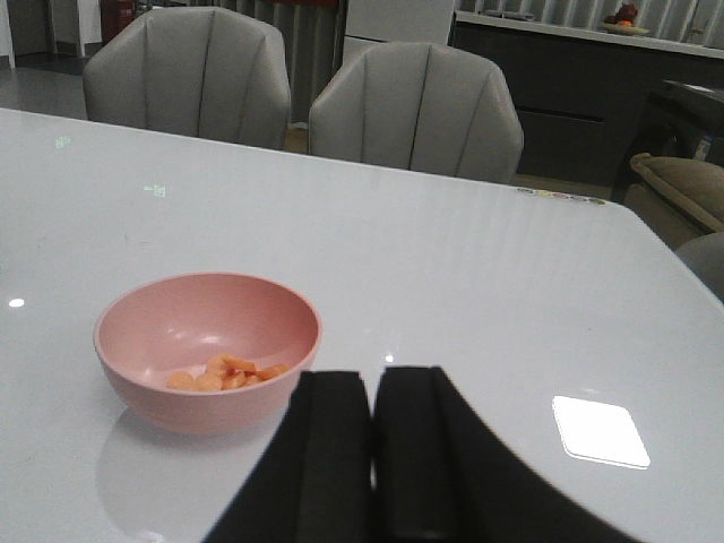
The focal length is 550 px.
From where the camera is, is pixel (467,225) the more distant one compared to pixel (595,204)? -> No
please estimate depth for pixel (424,325)
I need it in meters. Tell me briefly. -> Looks like 0.485 m.
I'd like to know how much farther pixel (247,88) is than pixel (171,204) from where the camera is. I need it in meters. Tell me briefly. -> My estimate is 0.605 m.
Which one is closer to the lens, pixel (57,268) or pixel (106,356), in this image? Tell me briefly. -> That would be pixel (106,356).
